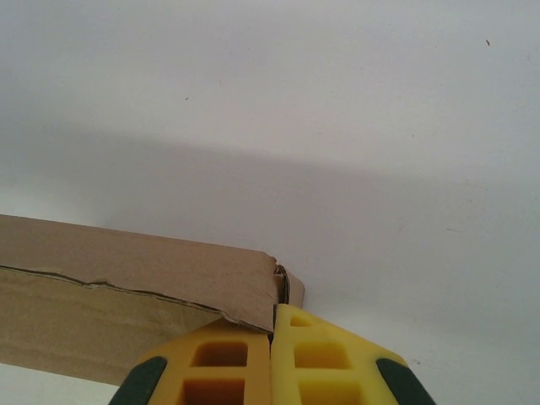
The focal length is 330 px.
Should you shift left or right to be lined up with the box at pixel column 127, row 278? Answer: left
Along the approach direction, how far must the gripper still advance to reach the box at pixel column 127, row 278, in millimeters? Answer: 8
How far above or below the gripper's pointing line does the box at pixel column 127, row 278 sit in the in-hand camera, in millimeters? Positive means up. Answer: +11
